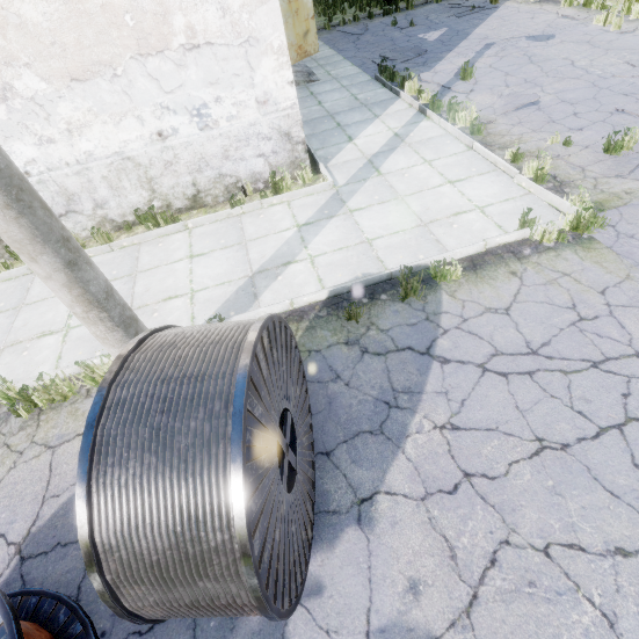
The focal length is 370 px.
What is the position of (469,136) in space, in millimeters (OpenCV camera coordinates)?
(3296, -3996, 8219)

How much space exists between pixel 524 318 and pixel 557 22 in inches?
562

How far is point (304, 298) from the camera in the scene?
17.5ft

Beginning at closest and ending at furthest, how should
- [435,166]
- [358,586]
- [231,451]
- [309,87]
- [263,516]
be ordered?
1. [231,451]
2. [263,516]
3. [358,586]
4. [435,166]
5. [309,87]

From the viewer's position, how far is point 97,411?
6.81 feet

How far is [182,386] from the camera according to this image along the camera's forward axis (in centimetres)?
212

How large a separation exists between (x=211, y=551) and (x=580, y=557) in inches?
115

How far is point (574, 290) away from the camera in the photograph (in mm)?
4745

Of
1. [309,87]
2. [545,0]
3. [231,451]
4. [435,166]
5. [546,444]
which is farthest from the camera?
[545,0]

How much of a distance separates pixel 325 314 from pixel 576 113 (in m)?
7.68

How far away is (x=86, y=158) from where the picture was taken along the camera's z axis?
6.89 m

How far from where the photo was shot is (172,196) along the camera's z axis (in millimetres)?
7692

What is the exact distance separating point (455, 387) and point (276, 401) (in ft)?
7.67

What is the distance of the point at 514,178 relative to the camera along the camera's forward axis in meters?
6.65

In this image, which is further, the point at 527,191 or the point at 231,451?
the point at 527,191

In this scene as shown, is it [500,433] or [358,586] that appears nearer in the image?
[358,586]

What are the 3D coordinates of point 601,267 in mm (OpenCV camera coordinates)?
(3830, -697, 4942)

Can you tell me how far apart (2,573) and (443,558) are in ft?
13.6

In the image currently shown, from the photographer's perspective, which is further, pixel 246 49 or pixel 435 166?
pixel 435 166

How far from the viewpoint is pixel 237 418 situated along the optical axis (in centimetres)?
192

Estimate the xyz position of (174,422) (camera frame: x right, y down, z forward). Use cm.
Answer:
(-77, 56, 199)

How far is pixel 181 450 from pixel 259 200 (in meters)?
6.69

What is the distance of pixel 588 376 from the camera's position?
3.90 m
